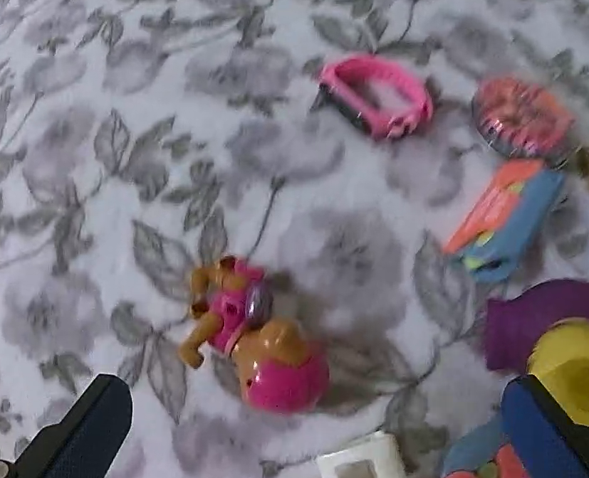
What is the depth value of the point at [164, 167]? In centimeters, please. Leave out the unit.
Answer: 24.9
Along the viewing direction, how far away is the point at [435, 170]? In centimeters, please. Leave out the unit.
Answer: 23.4
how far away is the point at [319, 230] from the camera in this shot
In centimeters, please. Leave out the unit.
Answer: 22.6
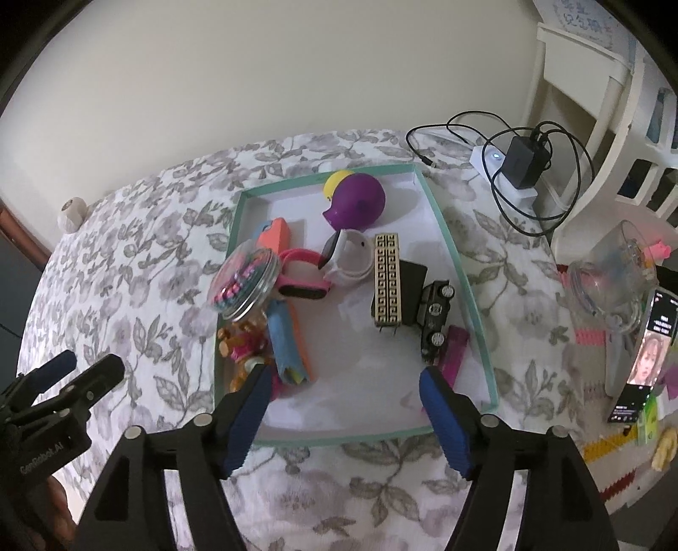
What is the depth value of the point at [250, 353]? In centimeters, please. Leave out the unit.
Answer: 20.3
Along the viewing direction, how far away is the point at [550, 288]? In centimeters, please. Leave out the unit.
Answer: 23.0
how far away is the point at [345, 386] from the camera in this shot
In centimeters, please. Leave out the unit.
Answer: 21.3
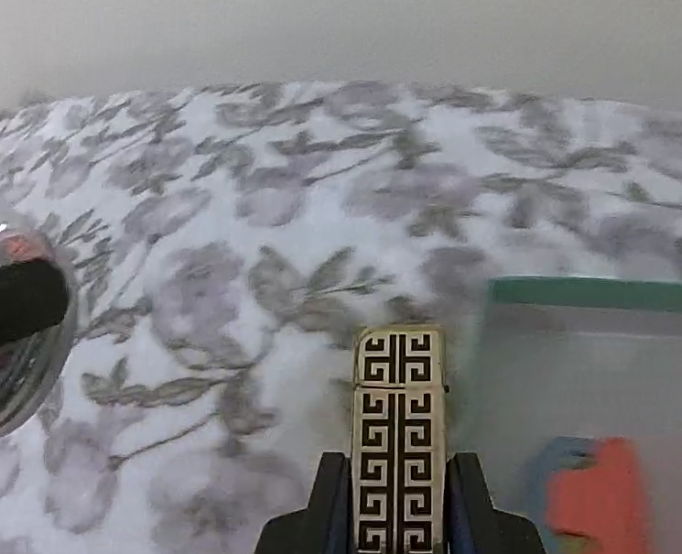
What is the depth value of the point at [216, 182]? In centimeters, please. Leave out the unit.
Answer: 35.9
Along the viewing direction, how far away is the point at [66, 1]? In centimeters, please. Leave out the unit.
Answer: 48.6
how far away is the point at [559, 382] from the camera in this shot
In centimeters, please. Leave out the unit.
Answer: 20.9
